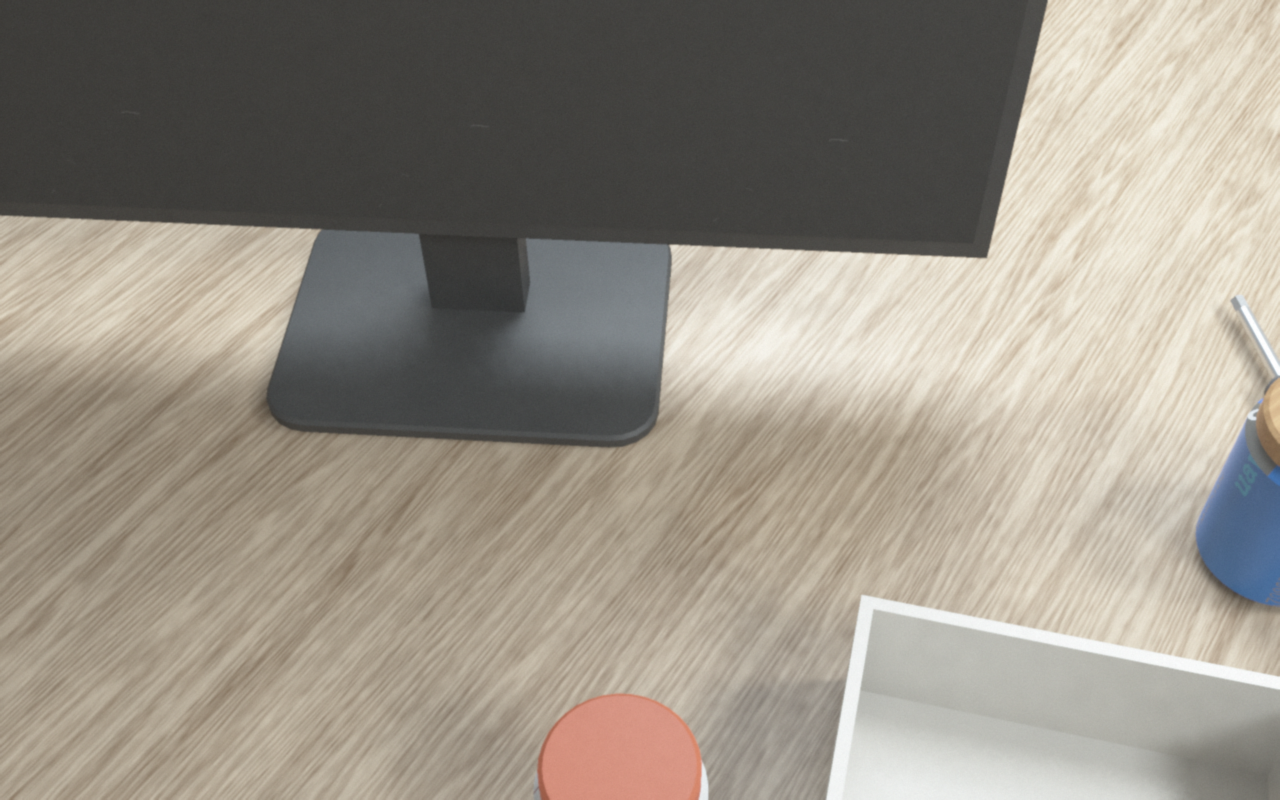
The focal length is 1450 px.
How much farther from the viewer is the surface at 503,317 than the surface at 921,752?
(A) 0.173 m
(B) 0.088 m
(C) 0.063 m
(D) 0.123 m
(A)
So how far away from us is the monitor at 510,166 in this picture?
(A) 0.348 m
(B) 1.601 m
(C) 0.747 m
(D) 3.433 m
(C)
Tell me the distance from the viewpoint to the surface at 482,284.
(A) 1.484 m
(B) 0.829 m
(B)
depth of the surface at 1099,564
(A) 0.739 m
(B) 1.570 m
(A)
